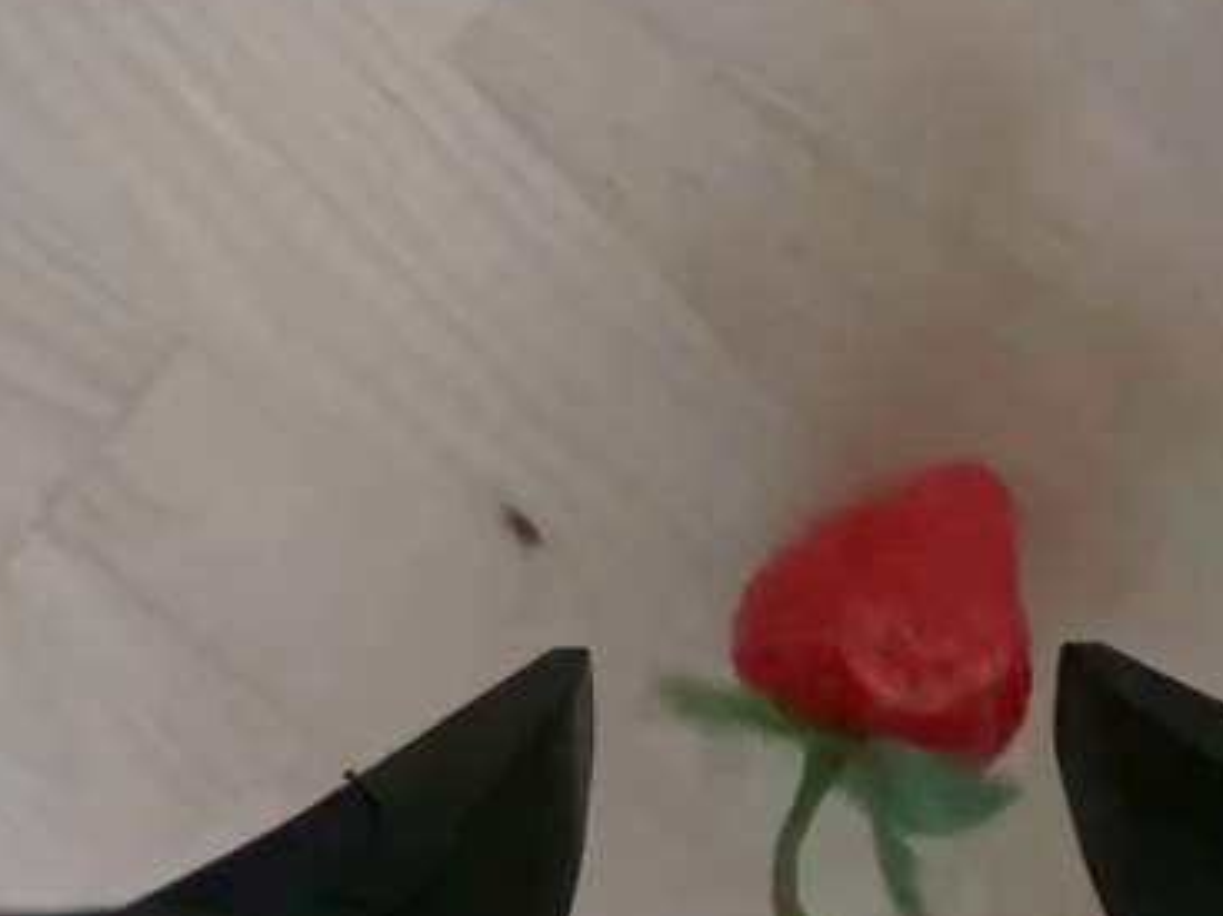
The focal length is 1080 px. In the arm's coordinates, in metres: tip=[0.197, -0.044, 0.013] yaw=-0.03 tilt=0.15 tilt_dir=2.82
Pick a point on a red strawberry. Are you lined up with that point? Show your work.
Red strawberry: pixel (918, 577)
Going straight down, the gripper lands at: (835, 581)
Error right in the picture ≈ 0.009 m
Error up in the picture ≈ 0.011 m
Picture right, in the arm's axes = (cos(yaw), sin(yaw)) = (cos(-0.03), sin(-0.03)) = (1.000, -0.030)
Picture up, in the arm's axes = (-sin(yaw), cos(yaw)) = (0.030, 1.000)
Move = error right × picture right + error up × picture up = 0.009 × (1.000, -0.030) + 0.011 × (0.030, 1.000) = (0.009, 0.011) m
New position = tip + move = (0.197, -0.044) + (0.009, 0.011) = (0.206, -0.033) m
Distance to move = √(0.009² + 0.011²) = 0.014 m
Lined up (within 0.02 m)? 0.014 < 0.02, so yes
